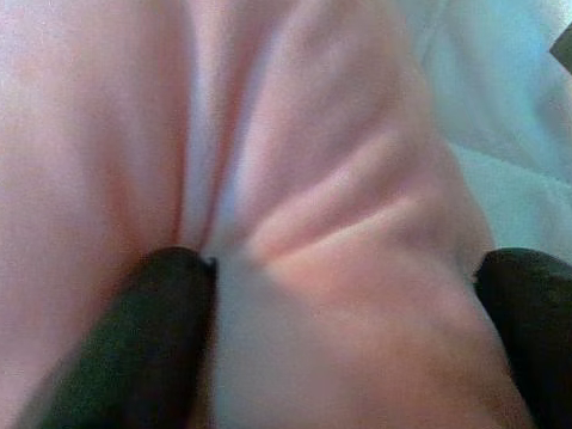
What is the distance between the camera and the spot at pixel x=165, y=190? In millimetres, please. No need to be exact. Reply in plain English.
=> The spot at pixel x=165, y=190 has a depth from the camera of 89 millimetres.
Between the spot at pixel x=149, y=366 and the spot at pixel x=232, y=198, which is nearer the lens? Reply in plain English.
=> Of the spot at pixel x=149, y=366 and the spot at pixel x=232, y=198, the one nearer the lens is the spot at pixel x=149, y=366.
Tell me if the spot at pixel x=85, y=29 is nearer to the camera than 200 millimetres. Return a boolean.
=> True
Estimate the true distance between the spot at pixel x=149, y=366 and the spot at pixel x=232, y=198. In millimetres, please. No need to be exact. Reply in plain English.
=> The distance separating the spot at pixel x=149, y=366 and the spot at pixel x=232, y=198 is roughly 34 millimetres.
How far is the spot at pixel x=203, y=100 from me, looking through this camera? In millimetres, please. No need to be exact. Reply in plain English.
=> The z-distance from the camera to the spot at pixel x=203, y=100 is 88 millimetres.
